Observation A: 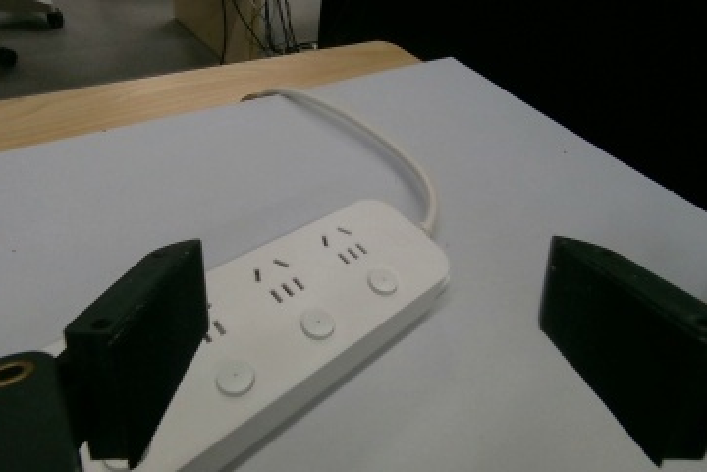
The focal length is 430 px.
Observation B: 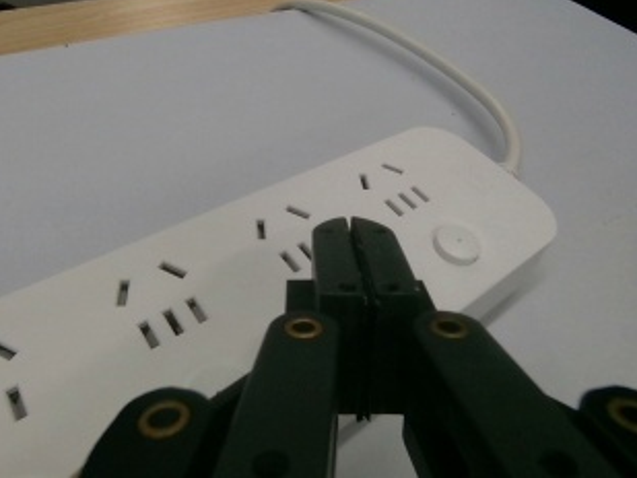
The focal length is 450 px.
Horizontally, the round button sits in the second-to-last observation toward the left.
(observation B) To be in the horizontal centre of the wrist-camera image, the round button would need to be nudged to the left.
